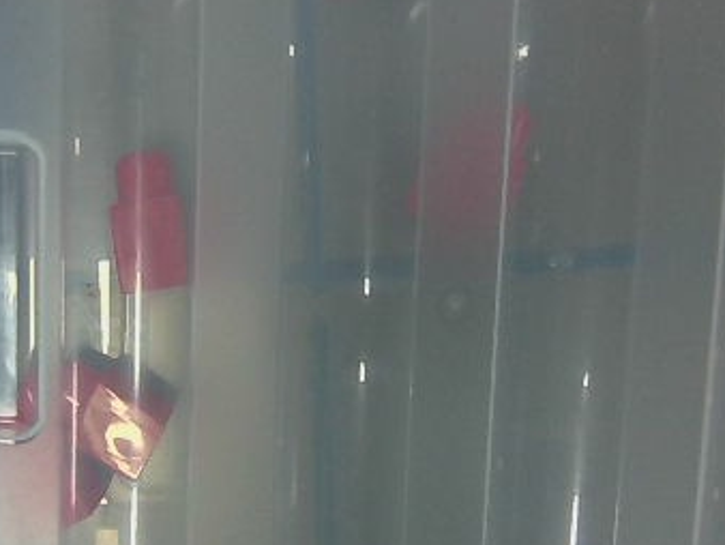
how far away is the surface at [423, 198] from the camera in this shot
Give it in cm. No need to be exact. Around 44 centimeters.
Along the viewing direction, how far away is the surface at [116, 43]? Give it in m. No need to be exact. About 0.43 meters.
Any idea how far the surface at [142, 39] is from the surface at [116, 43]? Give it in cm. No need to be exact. 1 centimeter
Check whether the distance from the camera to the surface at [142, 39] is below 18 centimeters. no
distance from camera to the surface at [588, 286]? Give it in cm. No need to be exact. About 45 centimeters.
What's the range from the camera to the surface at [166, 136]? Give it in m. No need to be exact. The depth is 0.43 meters.
